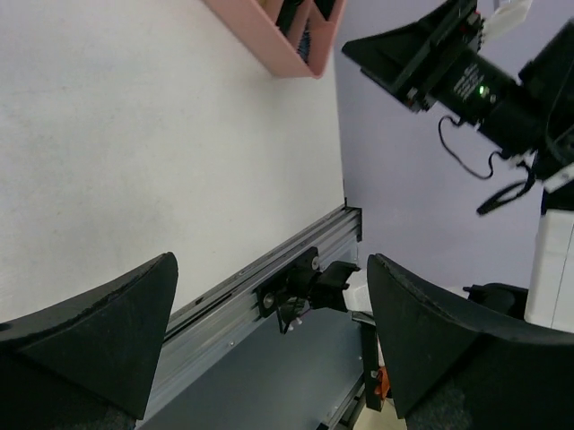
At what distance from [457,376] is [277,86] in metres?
0.62

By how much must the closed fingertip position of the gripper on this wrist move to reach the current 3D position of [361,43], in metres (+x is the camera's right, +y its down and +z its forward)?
(0.082, -0.194, 0.203)

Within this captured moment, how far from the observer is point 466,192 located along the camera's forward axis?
0.75 meters

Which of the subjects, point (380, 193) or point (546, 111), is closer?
point (546, 111)

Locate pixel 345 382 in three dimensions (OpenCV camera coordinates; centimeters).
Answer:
(17.7, 47.8, 102.3)

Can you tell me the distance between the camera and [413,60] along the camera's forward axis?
329 mm

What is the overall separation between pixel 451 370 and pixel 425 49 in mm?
327

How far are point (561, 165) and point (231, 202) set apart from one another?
42.9 centimetres

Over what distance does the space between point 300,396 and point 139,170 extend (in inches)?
25.85

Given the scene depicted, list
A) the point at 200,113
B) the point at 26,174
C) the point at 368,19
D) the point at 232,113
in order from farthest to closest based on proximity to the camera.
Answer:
the point at 368,19
the point at 232,113
the point at 200,113
the point at 26,174

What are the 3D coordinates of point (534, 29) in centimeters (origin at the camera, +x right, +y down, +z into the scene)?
(41.8, -32.0, 58.6)

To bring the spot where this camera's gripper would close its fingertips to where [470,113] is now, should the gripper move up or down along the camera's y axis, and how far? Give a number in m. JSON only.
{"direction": "up", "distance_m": 0.121}

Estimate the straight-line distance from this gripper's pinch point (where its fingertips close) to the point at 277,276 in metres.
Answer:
0.55

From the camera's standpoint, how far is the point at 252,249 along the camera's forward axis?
0.63 m

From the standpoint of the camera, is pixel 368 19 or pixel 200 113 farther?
pixel 368 19

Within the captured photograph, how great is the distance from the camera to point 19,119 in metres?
0.34

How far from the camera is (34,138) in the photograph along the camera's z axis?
352 millimetres

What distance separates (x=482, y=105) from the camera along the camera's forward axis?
0.34m

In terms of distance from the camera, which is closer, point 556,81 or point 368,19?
point 556,81

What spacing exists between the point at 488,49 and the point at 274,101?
0.40 metres

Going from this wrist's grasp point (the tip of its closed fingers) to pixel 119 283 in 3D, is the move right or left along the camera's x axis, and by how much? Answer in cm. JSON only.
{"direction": "left", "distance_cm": 4.5}

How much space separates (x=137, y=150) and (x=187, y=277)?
197 mm

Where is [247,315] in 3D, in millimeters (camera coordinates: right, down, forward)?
(-68, 177, 646)

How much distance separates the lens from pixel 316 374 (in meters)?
0.87

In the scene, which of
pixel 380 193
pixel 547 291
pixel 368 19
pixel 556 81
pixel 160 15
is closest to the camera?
pixel 556 81

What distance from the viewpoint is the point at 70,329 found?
7.6 centimetres

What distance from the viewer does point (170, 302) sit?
0.14m
